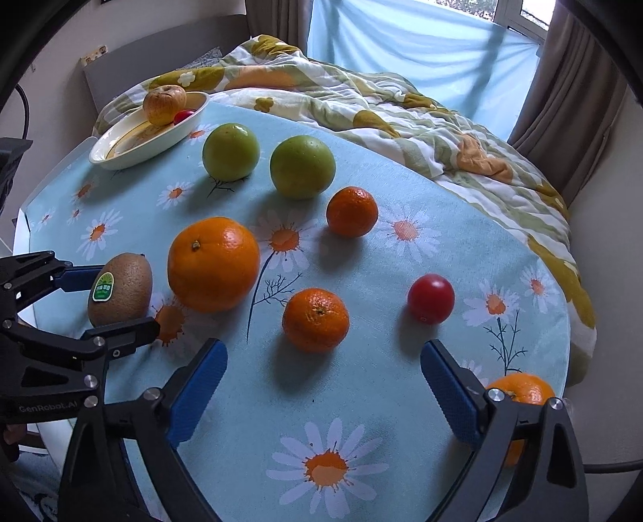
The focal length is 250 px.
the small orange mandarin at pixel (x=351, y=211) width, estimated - 1.4 inches
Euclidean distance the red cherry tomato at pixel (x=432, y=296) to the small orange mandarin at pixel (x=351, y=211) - 3.0 inches
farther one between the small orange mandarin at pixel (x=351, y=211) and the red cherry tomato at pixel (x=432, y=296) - the small orange mandarin
